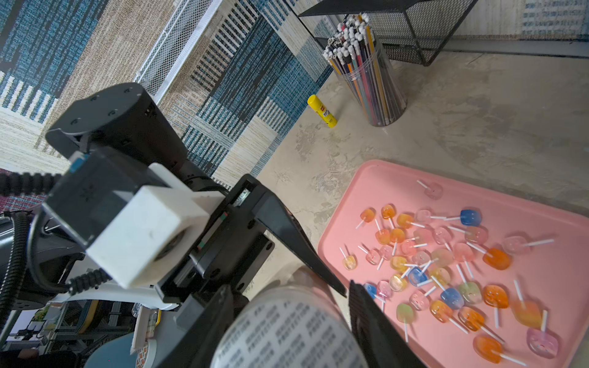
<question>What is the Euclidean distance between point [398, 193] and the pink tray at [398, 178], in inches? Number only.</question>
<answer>1.1</answer>
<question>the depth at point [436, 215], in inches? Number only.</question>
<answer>12.2</answer>
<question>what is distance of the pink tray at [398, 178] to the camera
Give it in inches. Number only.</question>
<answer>14.7</answer>
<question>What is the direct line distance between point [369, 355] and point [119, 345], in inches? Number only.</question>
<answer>60.0</answer>
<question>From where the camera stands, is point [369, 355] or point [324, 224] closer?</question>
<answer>point [369, 355]</answer>
